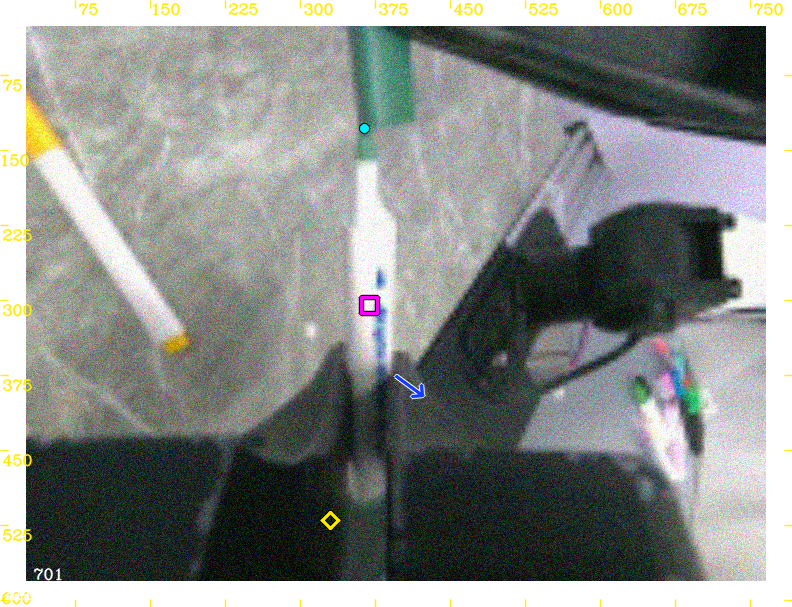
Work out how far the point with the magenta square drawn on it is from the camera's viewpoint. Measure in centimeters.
Roughly 10.9cm.
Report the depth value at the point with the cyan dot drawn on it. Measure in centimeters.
Roughly 9.2cm.
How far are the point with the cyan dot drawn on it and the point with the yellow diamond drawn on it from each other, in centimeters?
Roughly 7.7cm.
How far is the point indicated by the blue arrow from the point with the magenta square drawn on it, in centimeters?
Roughly 2.5cm.
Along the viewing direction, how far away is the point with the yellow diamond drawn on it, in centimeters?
Roughly 8.4cm.
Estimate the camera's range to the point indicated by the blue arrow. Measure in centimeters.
Roughly 10.3cm.
